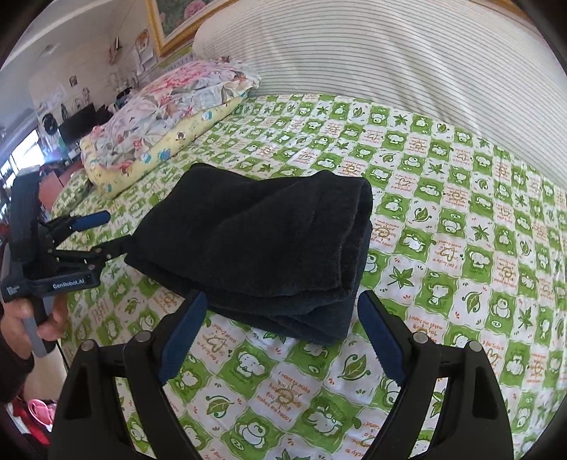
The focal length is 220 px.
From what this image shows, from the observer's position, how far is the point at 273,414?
122 millimetres

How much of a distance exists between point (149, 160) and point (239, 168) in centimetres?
25.4

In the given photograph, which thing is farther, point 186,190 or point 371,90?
point 371,90

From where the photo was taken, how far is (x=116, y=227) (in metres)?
0.33

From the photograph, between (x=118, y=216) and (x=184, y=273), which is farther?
(x=118, y=216)

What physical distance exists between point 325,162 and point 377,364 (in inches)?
11.18

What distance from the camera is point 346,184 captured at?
0.526ft

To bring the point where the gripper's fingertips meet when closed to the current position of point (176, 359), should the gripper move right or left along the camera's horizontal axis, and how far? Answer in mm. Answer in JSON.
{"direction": "left", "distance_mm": 43}

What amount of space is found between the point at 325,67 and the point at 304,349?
49.8 cm

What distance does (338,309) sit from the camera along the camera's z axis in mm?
151

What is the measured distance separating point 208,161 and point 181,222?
0.802ft

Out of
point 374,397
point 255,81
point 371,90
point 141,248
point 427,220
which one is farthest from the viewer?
point 255,81

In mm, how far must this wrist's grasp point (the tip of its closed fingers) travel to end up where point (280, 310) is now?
31

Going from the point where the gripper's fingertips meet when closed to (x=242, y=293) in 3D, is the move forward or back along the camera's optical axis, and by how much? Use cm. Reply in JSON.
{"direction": "forward", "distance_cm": 3.2}

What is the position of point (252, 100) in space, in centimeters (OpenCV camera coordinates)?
(-8.3, -36.9, 52.1)

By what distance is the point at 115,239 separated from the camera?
0.573ft

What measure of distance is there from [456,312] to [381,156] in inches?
10.03

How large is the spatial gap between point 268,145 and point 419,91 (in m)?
0.31

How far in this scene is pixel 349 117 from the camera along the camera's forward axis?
35.9 centimetres

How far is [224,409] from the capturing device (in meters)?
0.13

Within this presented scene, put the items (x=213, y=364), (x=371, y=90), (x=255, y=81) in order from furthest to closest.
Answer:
1. (x=255, y=81)
2. (x=371, y=90)
3. (x=213, y=364)

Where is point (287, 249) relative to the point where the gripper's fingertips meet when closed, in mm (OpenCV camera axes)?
(2, -25, 23)

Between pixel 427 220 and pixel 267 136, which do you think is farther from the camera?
pixel 267 136

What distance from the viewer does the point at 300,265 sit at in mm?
145

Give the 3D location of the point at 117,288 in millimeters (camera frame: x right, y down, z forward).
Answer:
(-226, 77, 229)

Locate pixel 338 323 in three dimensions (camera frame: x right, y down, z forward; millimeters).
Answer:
(42, 68, 149)

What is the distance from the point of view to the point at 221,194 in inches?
7.78
